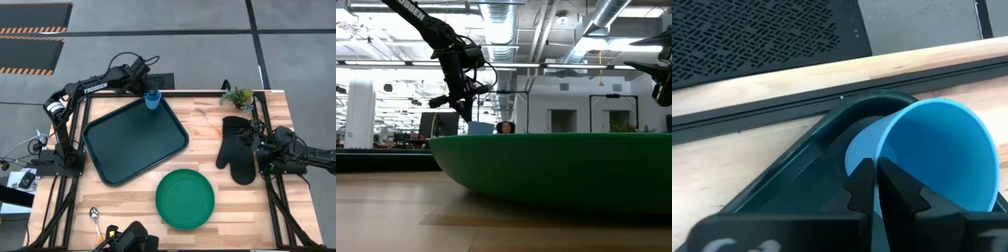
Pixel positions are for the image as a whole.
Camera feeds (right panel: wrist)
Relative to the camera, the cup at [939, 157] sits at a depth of 15.6 centimeters.
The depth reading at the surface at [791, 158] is 19.3 centimeters.
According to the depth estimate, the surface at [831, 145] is 20.4 centimeters from the camera.
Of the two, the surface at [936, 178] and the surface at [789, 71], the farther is the surface at [789, 71].
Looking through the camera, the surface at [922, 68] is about 21.6 centimeters away.
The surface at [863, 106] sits 19.9 centimeters from the camera.
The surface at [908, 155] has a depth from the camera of 18.3 centimeters.
